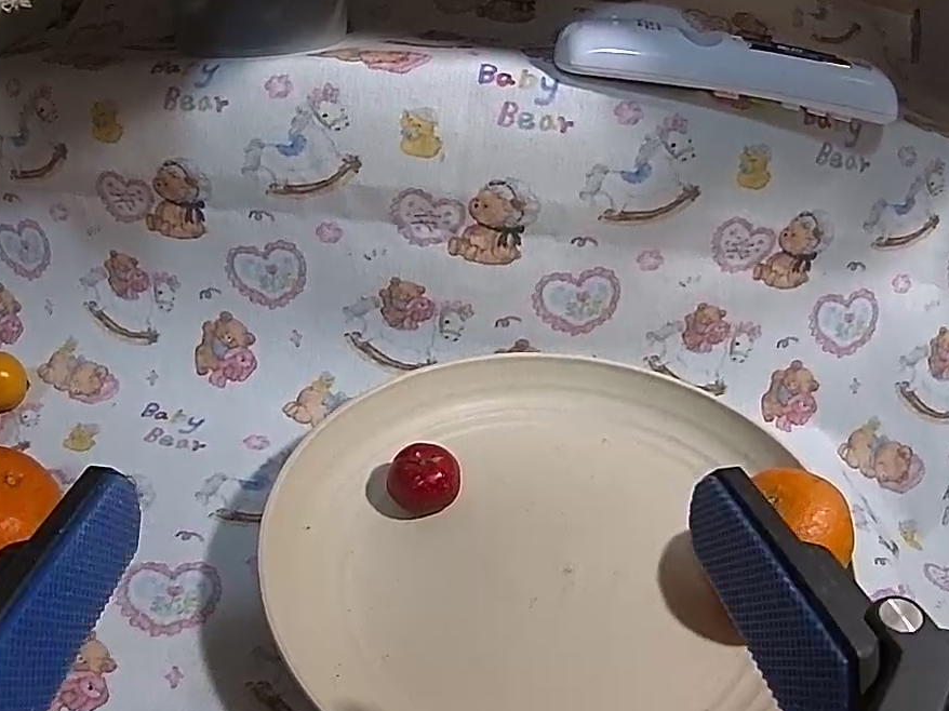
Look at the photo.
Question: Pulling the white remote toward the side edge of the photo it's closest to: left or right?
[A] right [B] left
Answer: [A]

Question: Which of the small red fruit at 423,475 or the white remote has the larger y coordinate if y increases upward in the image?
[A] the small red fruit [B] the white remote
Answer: [B]

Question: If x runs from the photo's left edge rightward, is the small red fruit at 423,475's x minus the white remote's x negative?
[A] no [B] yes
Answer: [B]

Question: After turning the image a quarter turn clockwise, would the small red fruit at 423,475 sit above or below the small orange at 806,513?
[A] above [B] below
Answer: [A]

